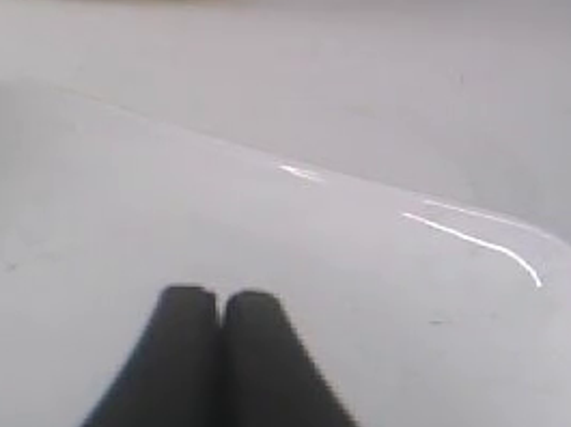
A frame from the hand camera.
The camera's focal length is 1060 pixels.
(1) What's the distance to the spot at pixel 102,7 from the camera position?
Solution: approximately 477 millimetres
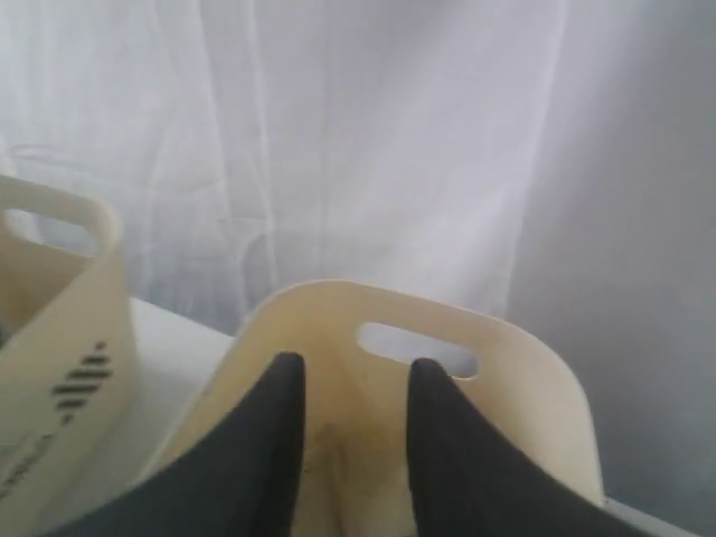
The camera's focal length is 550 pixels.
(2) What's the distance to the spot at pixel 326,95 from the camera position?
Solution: approximately 404 millimetres
